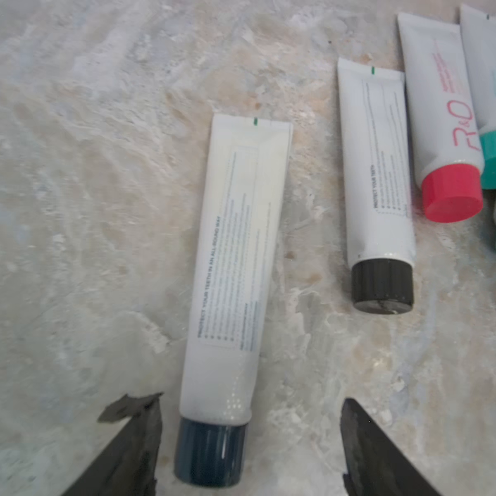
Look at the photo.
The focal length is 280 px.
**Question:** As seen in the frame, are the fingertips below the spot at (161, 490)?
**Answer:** no

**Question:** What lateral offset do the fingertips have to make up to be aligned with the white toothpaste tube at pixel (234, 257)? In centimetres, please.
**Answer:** 0.9 to the left

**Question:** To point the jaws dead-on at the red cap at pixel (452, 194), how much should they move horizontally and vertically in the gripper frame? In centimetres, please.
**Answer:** 10.0 to the right / 4.8 up

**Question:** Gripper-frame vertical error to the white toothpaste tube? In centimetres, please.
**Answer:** 2.6 up

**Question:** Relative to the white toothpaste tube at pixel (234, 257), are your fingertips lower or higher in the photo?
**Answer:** lower

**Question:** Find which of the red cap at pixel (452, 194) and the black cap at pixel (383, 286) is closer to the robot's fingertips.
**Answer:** black cap

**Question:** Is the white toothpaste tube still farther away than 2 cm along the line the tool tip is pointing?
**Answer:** yes

